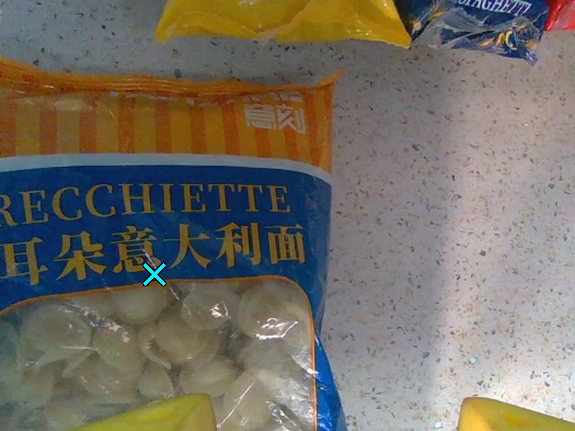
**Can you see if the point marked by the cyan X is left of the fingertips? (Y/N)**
Y

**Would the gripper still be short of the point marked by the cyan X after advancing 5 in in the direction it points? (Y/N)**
N

